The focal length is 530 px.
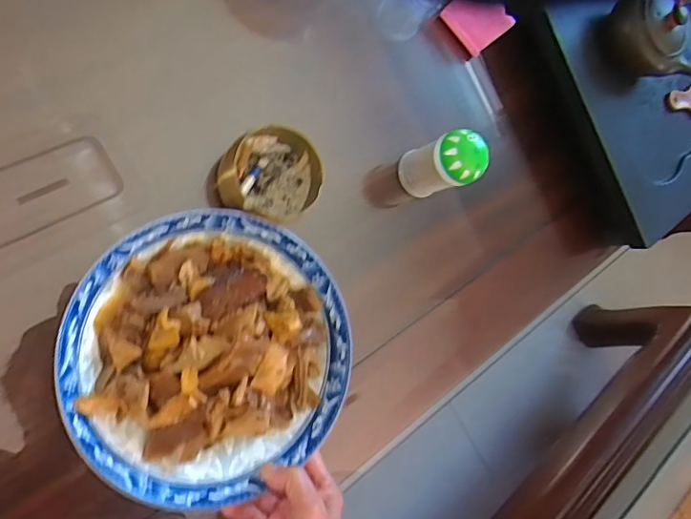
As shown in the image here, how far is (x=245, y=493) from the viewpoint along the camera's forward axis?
1.273ft

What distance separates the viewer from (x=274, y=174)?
455 mm

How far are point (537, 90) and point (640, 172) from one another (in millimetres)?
153

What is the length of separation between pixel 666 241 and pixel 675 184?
85.2cm

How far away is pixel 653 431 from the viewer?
35.76 inches

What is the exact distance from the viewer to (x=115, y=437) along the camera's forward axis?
0.369 metres

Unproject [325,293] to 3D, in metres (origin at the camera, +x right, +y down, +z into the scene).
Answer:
(-0.016, 0.028, 0.439)

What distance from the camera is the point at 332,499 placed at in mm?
400

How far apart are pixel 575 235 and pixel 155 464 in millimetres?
537

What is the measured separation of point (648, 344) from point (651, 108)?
65.7 centimetres

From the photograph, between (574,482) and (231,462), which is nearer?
(231,462)

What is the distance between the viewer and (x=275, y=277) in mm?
432

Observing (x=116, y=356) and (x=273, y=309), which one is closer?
(x=116, y=356)

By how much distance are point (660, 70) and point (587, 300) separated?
86.0 centimetres

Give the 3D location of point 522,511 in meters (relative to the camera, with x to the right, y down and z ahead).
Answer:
(0.295, 0.421, 0.885)

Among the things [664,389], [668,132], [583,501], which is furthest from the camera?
[664,389]

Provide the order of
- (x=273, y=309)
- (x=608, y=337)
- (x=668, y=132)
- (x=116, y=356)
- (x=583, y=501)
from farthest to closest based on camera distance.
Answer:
(x=608, y=337) → (x=583, y=501) → (x=668, y=132) → (x=273, y=309) → (x=116, y=356)

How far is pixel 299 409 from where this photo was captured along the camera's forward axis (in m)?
0.434

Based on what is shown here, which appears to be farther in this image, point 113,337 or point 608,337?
point 608,337

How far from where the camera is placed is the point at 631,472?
0.843 meters

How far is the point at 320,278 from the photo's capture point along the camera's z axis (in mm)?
436

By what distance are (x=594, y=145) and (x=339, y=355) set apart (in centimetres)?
38.8

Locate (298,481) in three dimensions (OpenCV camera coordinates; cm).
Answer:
(-3.4, 16.0, 38.3)
